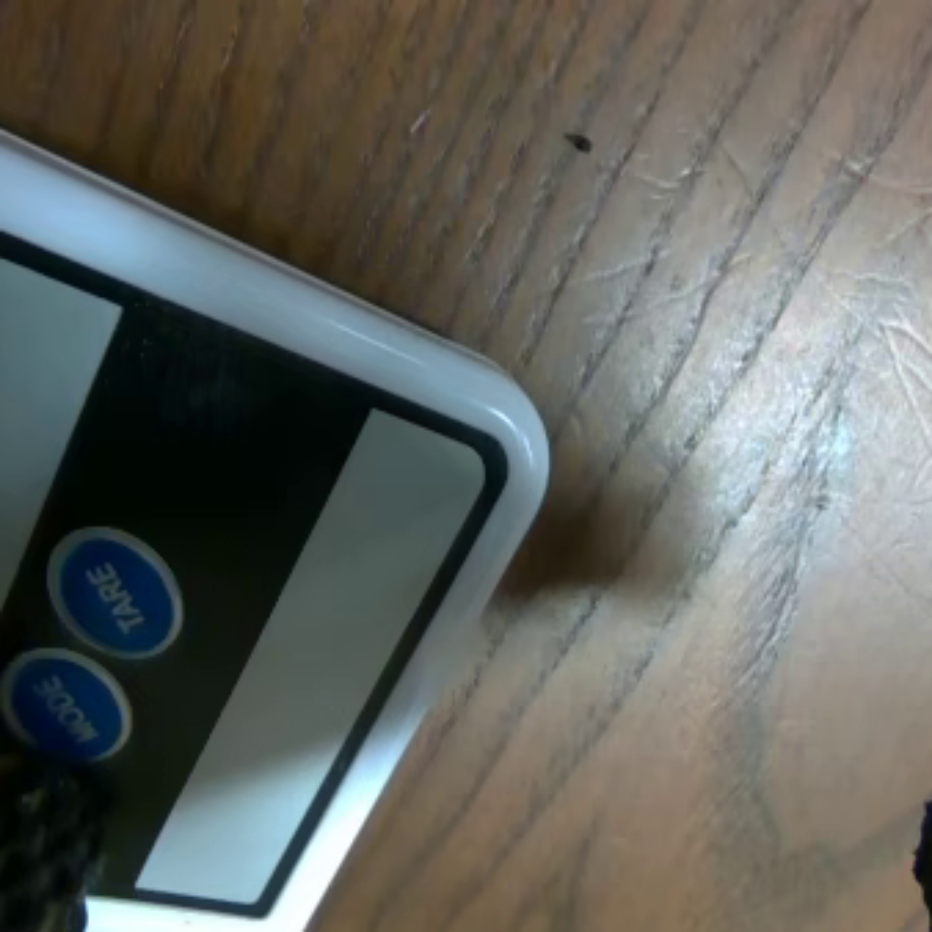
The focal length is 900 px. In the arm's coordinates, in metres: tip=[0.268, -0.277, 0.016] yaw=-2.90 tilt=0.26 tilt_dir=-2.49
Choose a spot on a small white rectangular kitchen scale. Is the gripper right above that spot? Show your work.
Small white rectangular kitchen scale: pixel (81, 500)
Where the gripper would land: (457, 677)
Error right in the image ≈ -0.037 m
Error up in the image ≈ 0.036 m
Image right, in the arm's axes = (cos(yaw), sin(yaw)) = (cos(-2.90), sin(-2.90)) = (-0.971, -0.239)
Image up, in the arm's axes = (-sin(yaw), cos(yaw)) = (0.239, -0.971)
Move = error right · image right + error up · image up = -0.037 · (-0.971, -0.239) + 0.036 · (0.239, -0.971) = (0.045, -0.026) m
Goal = tip + move = (0.268, -0.277) + (0.045, -0.026) = (0.313, -0.303) m
Length of the move = √(0.045² + (-0.026)²) = 0.052 m
Lined up (within 0.02 m)? 0.052 ≥ 0.02, so no
